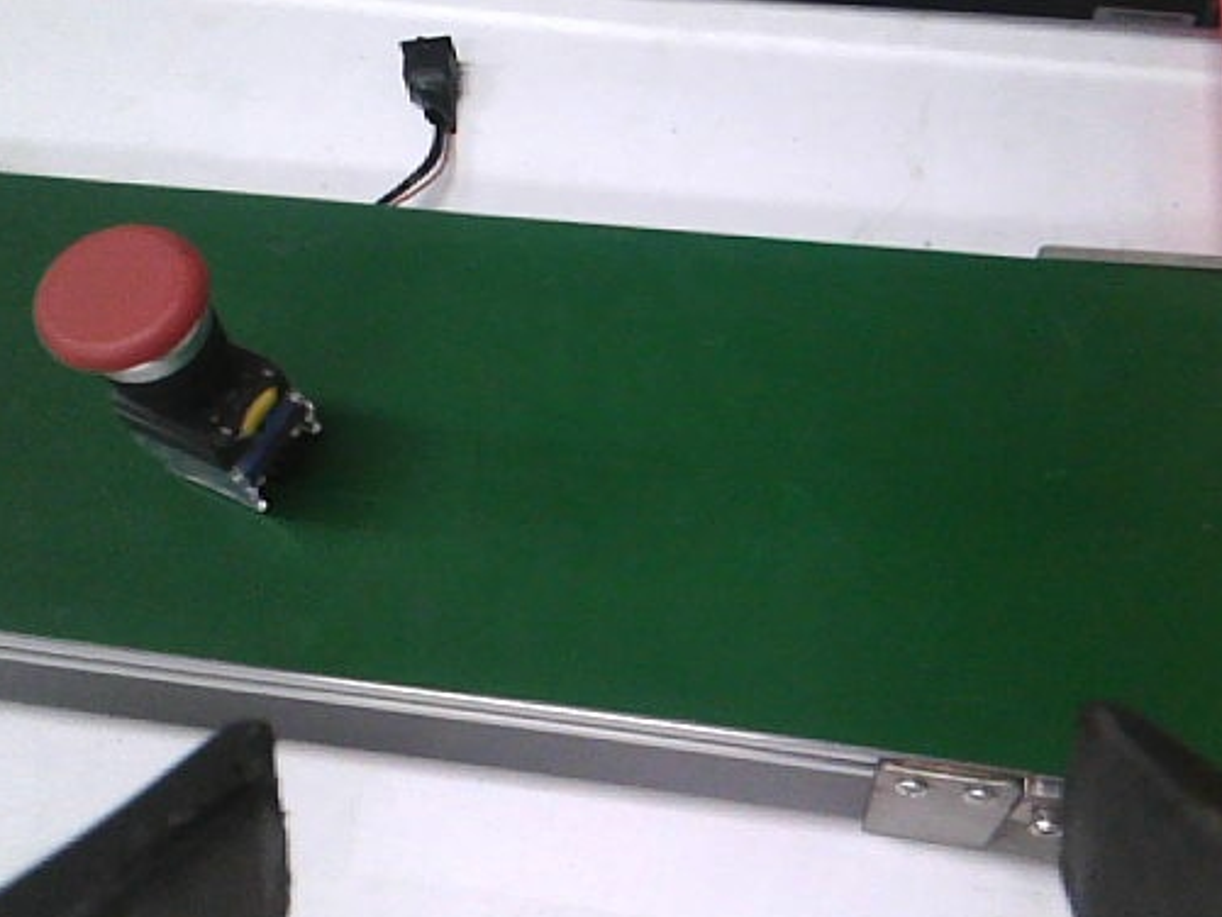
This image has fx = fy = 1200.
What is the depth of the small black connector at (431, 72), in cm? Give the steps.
Real span ≈ 3.6 cm
Endpoints: (428, 36), (436, 124)
Span in the image = √((436 - 428)² + (124 - 36)²) = 88 px
Distance from the camera = focal length · real span / span in the image = 1200 · 3.6 / 88 = 49.1 cm
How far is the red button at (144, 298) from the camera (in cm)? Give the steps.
Real span ≈ 3.5 cm
Endpoints: (35, 298), (208, 298)
Span in the image = 208 - 35 = 173 px
Distance from the camera = focal length · real span / span in the image = 1200 · 3.5 / 173 = 24.3 cm
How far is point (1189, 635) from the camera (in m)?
0.290
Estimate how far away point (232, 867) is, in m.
0.100
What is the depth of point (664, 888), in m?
0.337
